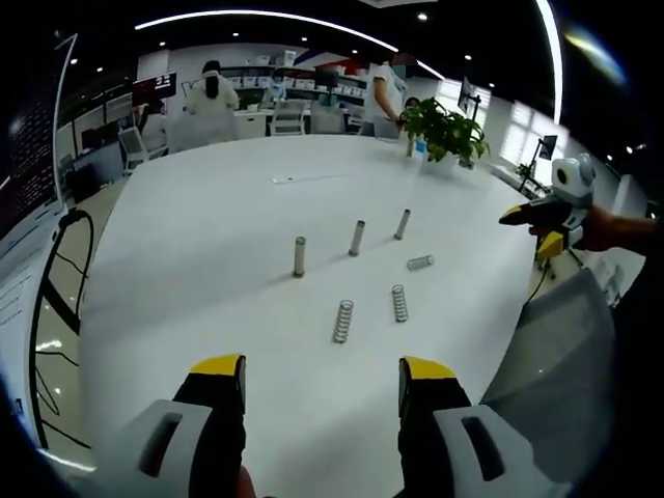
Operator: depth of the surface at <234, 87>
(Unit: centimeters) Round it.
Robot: 369
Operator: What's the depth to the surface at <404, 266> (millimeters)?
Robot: 331
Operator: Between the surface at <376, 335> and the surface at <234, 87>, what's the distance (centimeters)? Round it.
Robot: 585
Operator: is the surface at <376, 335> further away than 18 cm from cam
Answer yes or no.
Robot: yes
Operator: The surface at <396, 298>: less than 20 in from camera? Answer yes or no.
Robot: yes
